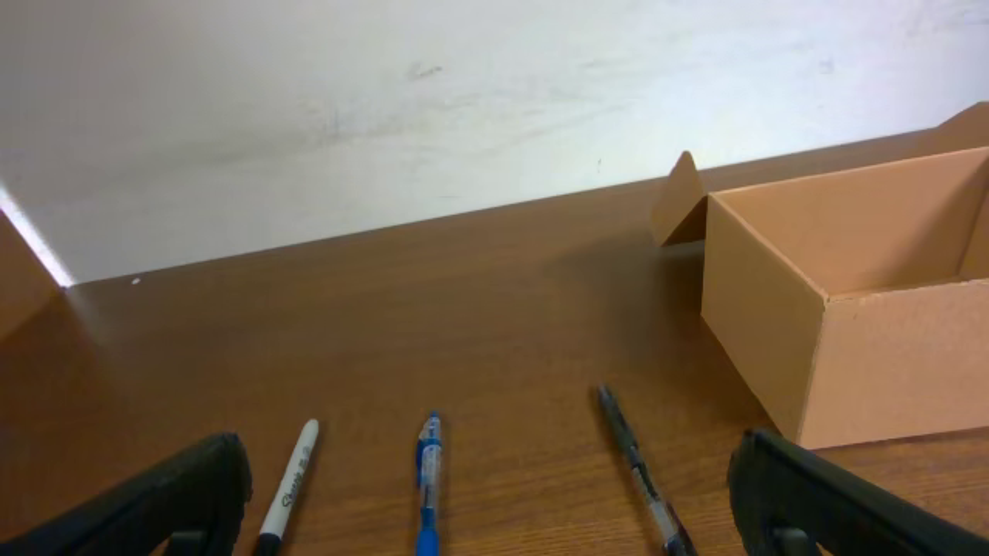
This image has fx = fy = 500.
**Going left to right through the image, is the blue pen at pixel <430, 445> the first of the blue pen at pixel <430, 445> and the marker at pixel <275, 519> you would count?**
No.

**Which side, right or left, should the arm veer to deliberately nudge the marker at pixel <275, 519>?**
Left.

